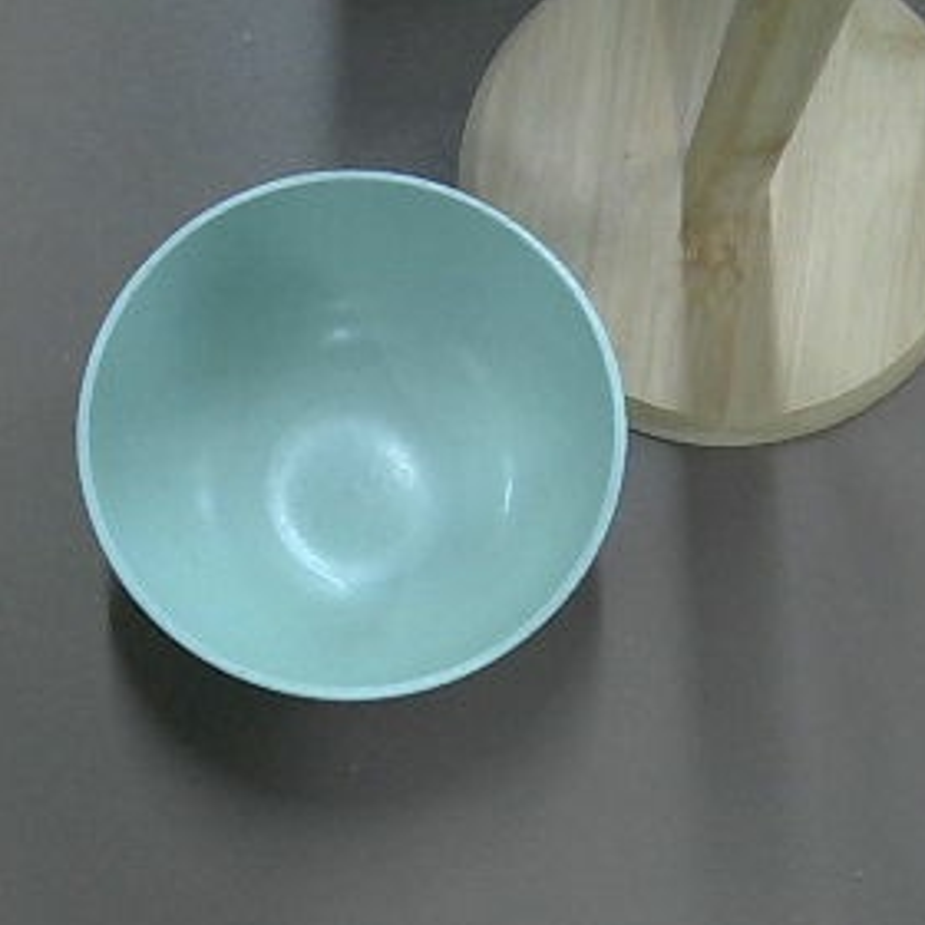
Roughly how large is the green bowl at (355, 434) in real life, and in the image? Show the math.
Actual size ≈ 13.4 cm
Edges: (109, 314), (593, 557)
Size in the image = √((593 - 109)² + (557 - 314)²) = 542 px
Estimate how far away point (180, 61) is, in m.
0.450
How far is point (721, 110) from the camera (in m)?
0.378
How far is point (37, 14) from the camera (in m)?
0.452
